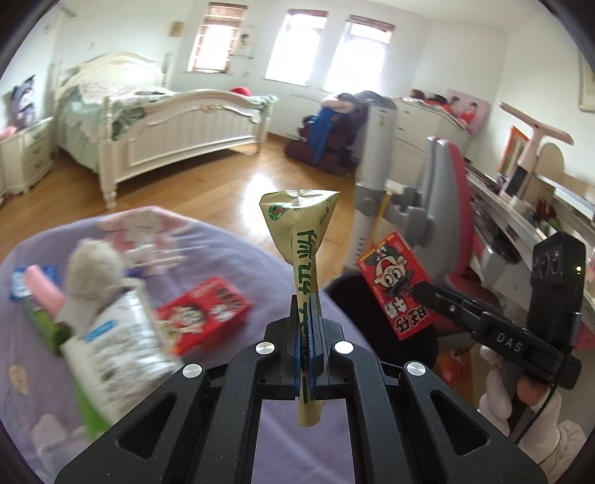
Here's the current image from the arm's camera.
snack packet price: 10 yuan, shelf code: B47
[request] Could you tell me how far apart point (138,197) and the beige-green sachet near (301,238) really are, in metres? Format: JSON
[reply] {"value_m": 1.60}
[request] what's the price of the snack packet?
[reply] 10 yuan
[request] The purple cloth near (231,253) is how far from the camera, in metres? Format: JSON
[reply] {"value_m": 0.28}
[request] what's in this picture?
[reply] A gripper holds a slim beige and green packet over a purple cloth with other packages on it, in a bedroom with a white bed, while a second gripper marked DAS is held by a gloved hand on the right.
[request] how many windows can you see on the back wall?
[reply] three
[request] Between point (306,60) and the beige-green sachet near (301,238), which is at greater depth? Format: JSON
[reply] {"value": "point (306,60)"}
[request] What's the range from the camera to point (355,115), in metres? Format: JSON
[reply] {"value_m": 2.13}
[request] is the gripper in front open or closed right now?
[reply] It's closed on a slim beige packet with green lettering.
